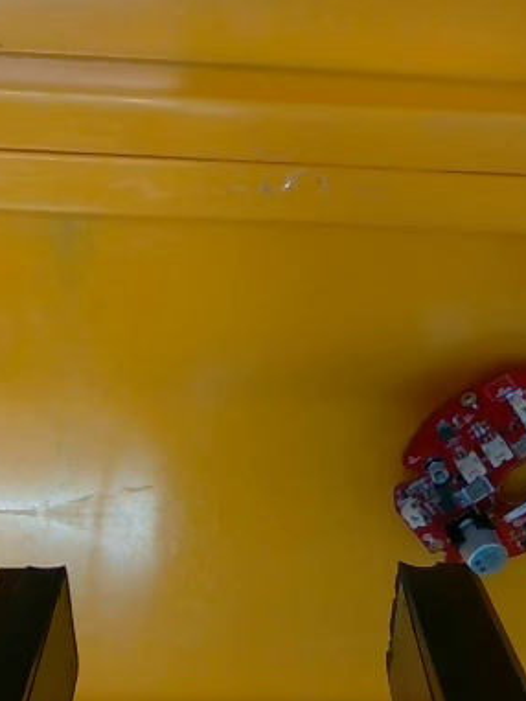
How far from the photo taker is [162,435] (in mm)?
280

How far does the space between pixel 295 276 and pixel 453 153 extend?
9.0cm

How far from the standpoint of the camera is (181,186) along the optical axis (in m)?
0.176

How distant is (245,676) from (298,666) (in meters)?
0.023

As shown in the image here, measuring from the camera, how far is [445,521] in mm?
289

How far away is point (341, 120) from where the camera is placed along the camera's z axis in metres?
0.172

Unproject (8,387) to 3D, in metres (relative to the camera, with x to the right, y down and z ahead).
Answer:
(-0.094, 0.013, 0.268)

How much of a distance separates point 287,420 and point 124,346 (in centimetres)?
6.8

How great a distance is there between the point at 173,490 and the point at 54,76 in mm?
163

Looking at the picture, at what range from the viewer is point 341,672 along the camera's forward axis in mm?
334

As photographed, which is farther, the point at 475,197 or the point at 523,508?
the point at 523,508

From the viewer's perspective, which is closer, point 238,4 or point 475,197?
point 475,197

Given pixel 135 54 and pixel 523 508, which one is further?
pixel 523 508

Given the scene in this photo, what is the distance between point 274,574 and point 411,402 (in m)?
0.093

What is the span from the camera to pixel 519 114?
0.175 meters

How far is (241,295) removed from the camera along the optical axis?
25.8 centimetres

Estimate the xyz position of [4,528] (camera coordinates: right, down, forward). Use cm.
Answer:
(-10.2, 7.0, 29.4)

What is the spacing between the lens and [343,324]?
265 millimetres

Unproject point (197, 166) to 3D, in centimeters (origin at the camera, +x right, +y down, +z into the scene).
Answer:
(-1.6, -4.6, 17.5)

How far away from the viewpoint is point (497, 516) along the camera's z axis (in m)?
0.295

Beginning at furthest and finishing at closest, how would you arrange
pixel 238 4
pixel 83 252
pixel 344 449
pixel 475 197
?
1. pixel 344 449
2. pixel 83 252
3. pixel 238 4
4. pixel 475 197

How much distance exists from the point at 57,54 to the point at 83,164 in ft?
0.233

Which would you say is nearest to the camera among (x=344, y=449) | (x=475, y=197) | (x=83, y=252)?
(x=475, y=197)
